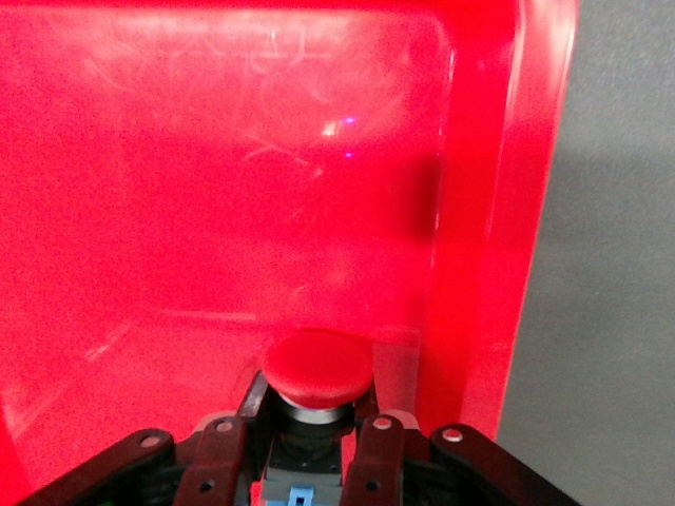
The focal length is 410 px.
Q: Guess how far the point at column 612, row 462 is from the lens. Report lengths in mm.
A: 183 mm
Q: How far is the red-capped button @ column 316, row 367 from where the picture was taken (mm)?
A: 138 mm
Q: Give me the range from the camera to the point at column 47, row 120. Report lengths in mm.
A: 140 mm
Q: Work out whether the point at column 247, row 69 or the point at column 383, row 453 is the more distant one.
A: the point at column 247, row 69
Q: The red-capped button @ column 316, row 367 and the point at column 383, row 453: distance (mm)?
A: 43 mm
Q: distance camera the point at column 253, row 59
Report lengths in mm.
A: 130 mm
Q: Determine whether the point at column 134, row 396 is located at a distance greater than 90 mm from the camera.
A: yes
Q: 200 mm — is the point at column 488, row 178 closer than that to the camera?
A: yes
